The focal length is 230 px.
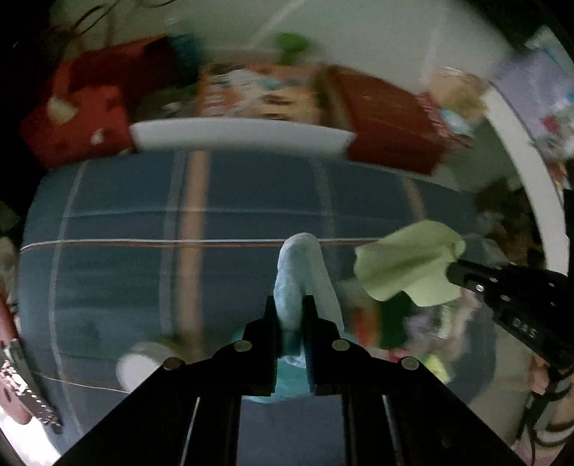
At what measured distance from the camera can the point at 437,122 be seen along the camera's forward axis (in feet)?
1.87

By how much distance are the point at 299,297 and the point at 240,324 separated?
213 millimetres

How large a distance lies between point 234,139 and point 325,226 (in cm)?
24.1

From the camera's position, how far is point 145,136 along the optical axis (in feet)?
1.11

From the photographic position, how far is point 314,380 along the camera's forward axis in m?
0.06

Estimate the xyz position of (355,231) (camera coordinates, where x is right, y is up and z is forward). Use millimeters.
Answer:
(119, 3, 385)

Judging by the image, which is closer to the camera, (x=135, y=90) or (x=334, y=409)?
(x=334, y=409)

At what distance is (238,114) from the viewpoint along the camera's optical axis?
397 mm

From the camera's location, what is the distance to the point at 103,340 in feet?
0.70

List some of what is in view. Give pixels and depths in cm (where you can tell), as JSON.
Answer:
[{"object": "blue plaid bed", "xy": [140, 226], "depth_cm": 28.3}, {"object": "green cloth", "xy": [406, 267]}, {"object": "pale blue cloth", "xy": [301, 274]}]

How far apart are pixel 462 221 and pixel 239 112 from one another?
640 mm

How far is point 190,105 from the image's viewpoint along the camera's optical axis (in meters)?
0.37

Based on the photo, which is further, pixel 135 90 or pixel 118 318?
pixel 135 90

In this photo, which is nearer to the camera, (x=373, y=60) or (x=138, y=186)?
(x=138, y=186)

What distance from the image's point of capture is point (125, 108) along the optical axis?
29.3 cm

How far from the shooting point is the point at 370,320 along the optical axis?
1.026 ft

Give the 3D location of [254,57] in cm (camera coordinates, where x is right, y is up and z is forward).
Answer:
(-7.5, 41.6, 41.6)

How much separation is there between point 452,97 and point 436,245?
73.4 centimetres
